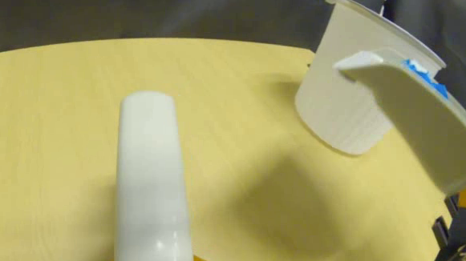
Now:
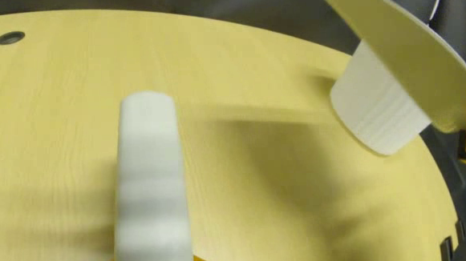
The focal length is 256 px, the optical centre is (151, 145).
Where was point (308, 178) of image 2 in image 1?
[283, 200]
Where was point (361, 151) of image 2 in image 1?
[331, 155]
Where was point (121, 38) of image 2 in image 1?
[71, 75]
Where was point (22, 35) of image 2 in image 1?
out of view
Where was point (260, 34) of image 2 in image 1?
[213, 45]
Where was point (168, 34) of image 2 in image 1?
[119, 63]
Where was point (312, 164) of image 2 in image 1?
[285, 183]
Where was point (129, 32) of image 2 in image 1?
[78, 67]
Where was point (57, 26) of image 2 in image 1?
[4, 68]
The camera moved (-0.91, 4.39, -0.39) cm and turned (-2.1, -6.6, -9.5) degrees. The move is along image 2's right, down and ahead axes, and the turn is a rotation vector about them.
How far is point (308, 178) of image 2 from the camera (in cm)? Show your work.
In image 1: (283, 200)
Lens distortion: too large to triangulate
Depth by eye: about 24.0 cm
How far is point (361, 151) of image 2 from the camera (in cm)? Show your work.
In image 1: (331, 155)
Lens distortion: too large to triangulate
Depth by eye: about 28.3 cm
